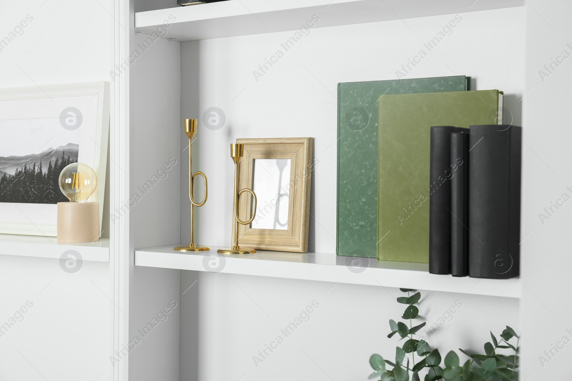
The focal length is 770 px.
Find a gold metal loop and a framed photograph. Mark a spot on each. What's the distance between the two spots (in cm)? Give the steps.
Gold metal loop: pixel (193, 189), depth ~ 133.0 cm
Framed photograph: pixel (276, 194), depth ~ 132.2 cm
Gap in the image plane ~ 14.4 cm
Depth gap = 133.0 - 132.2 = 0.8 cm
Straight-line distance = sqrt(gap in the image plane**2 + depth gap**2) = sqrt(14.4**2 + 0.8**2) = 14.4 cm
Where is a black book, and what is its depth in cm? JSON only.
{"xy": [494, 201], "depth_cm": 103.7}
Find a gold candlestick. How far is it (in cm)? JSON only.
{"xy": [191, 176], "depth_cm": 132.7}
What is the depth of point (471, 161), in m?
1.048
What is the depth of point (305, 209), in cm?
129.9
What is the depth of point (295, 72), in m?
1.336
